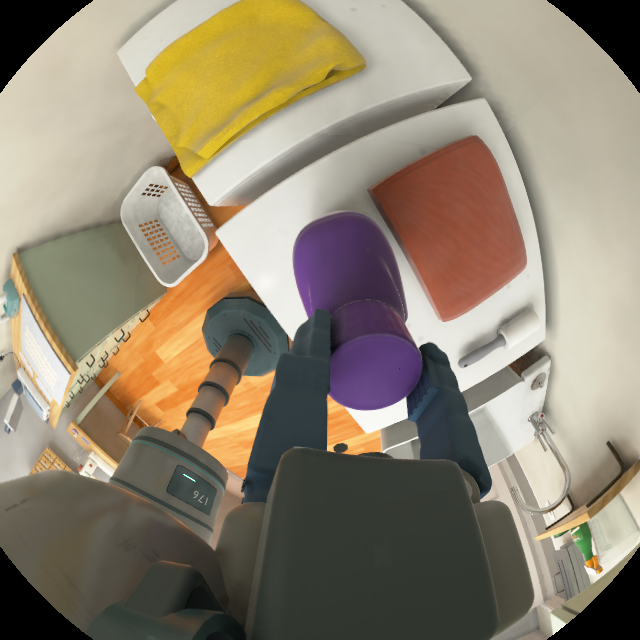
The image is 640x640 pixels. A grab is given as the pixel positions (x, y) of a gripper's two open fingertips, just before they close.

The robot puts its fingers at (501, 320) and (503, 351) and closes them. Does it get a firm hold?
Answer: Yes

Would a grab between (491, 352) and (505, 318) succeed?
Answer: Yes

